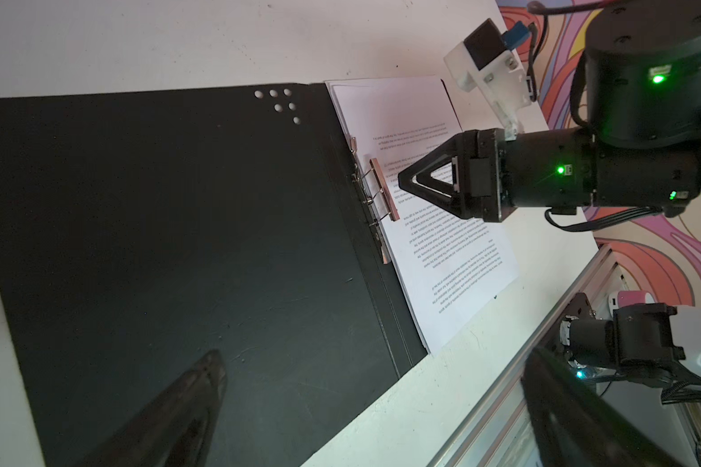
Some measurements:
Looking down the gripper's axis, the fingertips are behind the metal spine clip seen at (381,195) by 247 millimeters.
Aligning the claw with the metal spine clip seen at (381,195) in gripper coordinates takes 14 millimeters to the right and 63 millimeters down.
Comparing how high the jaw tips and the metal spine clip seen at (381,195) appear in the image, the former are lower.
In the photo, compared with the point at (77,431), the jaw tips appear higher.
